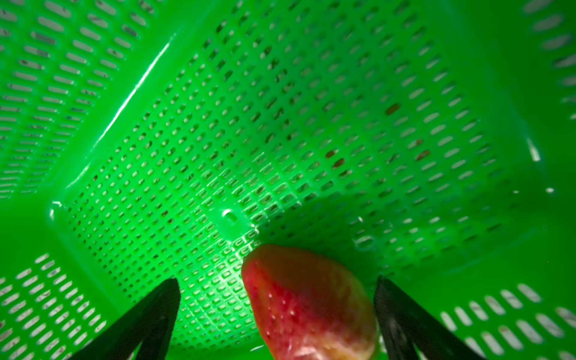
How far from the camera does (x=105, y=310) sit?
7.04 inches

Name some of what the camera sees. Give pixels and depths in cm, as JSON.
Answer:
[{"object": "green basket", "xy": [124, 93], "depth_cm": 13.2}]

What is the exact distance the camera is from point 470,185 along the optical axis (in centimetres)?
10.3

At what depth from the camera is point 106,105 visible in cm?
13.4

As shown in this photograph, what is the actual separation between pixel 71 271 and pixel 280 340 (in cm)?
19.5

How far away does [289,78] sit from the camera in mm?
109

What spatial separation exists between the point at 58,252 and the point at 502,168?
0.32 m

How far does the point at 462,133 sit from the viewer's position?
0.322 ft

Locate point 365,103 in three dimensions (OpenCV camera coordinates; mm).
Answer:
(46, -35, 104)

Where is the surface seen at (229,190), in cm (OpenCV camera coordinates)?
(-3.2, 0.9, 13.4)

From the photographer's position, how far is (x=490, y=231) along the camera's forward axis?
0.11 m

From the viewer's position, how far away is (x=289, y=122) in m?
0.12

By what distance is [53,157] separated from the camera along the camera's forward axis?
0.482 feet

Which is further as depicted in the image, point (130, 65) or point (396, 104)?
point (130, 65)

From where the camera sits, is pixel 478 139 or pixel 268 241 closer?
pixel 478 139

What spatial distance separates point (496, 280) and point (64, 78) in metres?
0.26

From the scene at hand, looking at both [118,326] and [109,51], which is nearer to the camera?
[118,326]

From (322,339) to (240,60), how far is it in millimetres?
140
